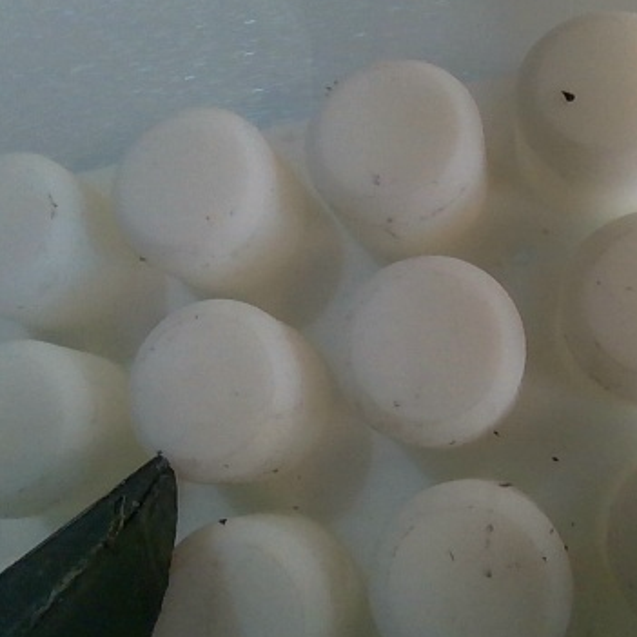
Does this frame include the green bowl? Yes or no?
no
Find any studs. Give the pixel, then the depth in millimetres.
431,349, 94 mm
